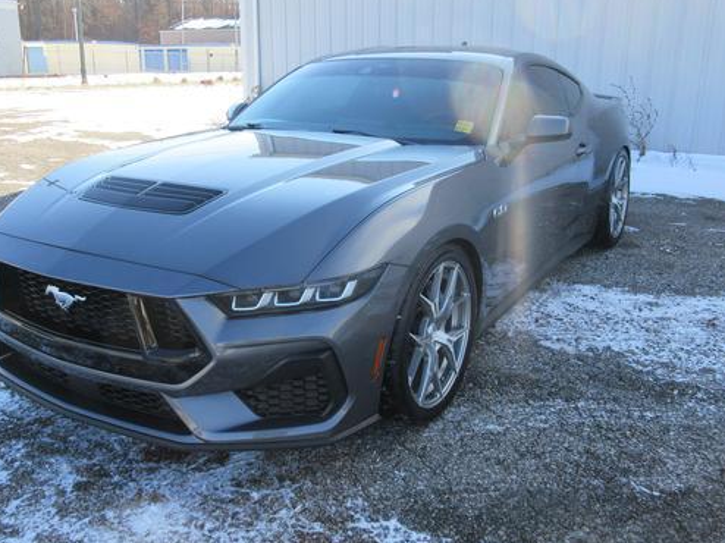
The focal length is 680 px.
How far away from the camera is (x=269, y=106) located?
388cm

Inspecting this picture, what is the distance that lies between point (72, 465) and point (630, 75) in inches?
327

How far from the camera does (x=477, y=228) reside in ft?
9.32

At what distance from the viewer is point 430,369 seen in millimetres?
2642

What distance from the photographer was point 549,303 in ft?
13.3

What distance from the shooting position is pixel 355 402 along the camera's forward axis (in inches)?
87.8

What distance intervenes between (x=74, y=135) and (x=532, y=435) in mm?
9712

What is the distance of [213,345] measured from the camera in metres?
2.01

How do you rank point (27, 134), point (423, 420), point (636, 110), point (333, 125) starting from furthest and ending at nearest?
point (27, 134), point (636, 110), point (333, 125), point (423, 420)

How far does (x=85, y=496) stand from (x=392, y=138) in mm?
2012

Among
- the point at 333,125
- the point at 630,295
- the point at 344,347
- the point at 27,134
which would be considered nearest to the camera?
the point at 344,347

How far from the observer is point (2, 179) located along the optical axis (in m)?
7.02

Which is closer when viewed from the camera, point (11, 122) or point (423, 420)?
point (423, 420)

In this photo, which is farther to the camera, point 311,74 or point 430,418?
point 311,74

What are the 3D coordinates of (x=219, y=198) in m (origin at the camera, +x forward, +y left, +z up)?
(2.40, 0.51, 0.26)

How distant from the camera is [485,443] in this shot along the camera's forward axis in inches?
103

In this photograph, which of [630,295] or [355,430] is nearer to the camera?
[355,430]

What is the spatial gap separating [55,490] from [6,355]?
58 cm

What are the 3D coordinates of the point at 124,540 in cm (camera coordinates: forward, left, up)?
(207, 72, -81)

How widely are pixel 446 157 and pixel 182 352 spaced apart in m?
1.46

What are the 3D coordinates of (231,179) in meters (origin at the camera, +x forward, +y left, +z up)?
(2.58, 0.50, 0.35)

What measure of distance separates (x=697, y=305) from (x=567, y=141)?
48.3 inches

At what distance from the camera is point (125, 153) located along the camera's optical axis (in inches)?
123
